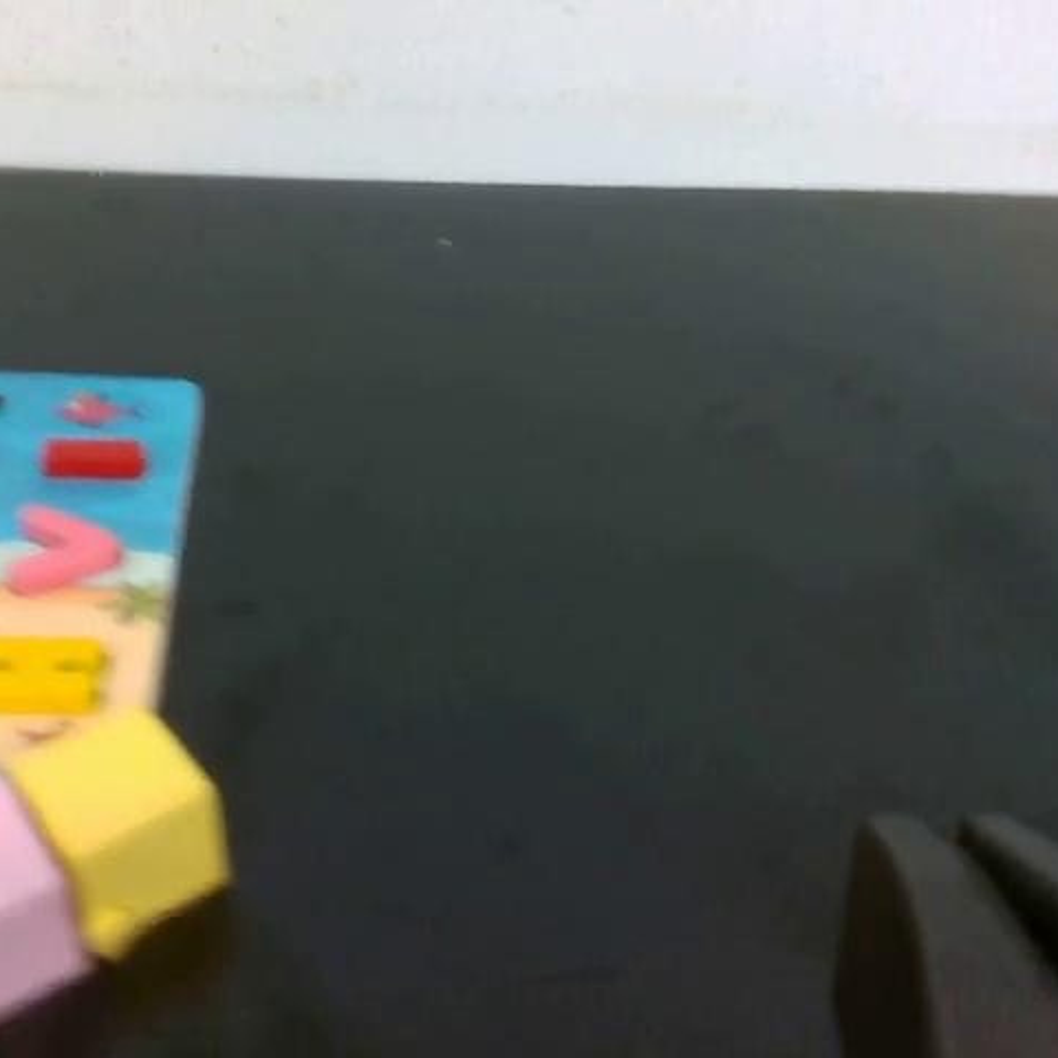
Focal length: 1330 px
[INFO] true width of the yellow cube at (120,799): 4cm.
[INFO] estimated depth of the yellow cube at (120,799): 29cm.
